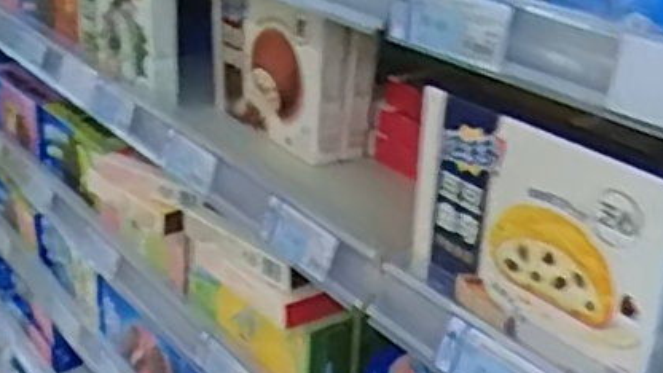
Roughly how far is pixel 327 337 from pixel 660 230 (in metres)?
0.38

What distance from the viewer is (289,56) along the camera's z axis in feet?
2.74

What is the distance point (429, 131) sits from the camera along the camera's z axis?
58.2 cm

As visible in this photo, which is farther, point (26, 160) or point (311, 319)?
point (26, 160)

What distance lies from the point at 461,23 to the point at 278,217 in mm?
275

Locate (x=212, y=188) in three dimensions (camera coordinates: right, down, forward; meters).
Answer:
(-0.108, 0.002, 0.828)

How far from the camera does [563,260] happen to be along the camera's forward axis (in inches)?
20.22

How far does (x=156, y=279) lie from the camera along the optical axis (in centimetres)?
101.5

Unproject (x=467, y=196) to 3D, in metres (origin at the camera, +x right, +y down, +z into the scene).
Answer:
(0.085, 0.006, 0.569)

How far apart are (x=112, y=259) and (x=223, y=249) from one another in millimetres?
403

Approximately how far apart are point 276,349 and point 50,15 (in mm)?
600

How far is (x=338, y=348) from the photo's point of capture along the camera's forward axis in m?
0.80

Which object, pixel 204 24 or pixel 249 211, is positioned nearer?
pixel 249 211

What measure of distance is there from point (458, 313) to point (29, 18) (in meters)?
0.86

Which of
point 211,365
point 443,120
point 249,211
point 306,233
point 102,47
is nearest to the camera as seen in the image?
point 443,120

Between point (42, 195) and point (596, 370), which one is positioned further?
point (42, 195)

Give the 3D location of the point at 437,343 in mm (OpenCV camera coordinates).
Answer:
(69, 102, 594)

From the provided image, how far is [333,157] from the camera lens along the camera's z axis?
2.777 feet

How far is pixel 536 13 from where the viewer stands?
466mm

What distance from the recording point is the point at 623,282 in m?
0.48

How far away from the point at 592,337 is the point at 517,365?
0.195 ft

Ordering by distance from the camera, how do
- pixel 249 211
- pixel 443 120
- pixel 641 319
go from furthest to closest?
pixel 249 211 → pixel 443 120 → pixel 641 319

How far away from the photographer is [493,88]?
789 millimetres
